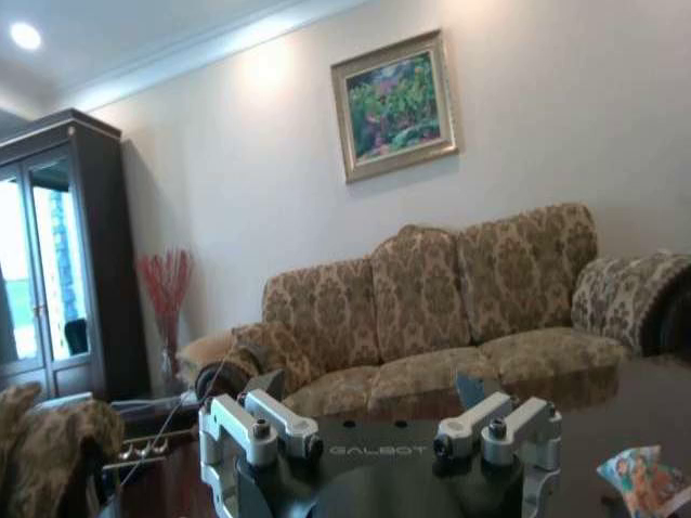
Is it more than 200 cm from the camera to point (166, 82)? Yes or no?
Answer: Yes
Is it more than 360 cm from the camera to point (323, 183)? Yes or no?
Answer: No
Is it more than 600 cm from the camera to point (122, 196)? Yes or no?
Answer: No
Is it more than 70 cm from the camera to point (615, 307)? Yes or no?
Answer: Yes
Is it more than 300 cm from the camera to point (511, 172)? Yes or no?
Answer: No
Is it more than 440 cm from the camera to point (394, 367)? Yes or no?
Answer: No
